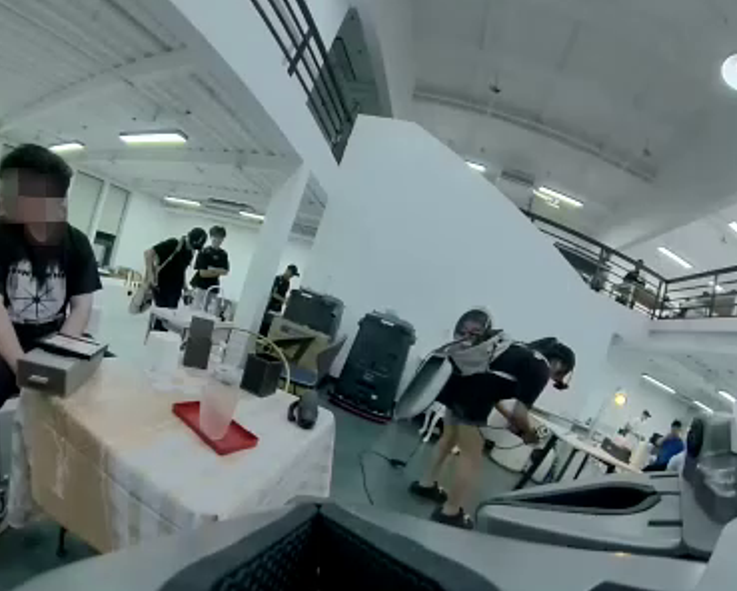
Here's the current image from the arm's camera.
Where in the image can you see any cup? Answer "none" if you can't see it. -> (222, 404)
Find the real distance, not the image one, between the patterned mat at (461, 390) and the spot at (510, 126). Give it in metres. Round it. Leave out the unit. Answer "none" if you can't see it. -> none
